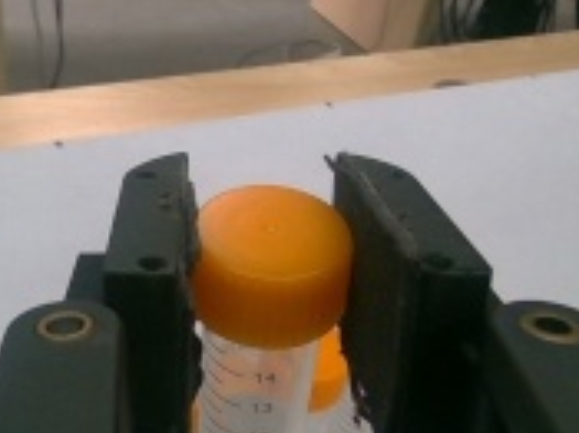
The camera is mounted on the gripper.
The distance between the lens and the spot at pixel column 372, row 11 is 85 inches.
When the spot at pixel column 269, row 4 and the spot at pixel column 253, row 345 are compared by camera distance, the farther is the spot at pixel column 269, row 4.
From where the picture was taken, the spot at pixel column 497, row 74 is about 26 inches away.
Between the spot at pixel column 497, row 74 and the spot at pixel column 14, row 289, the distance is 19 inches.
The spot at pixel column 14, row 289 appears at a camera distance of 13 inches.
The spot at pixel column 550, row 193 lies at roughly 19 inches from the camera.
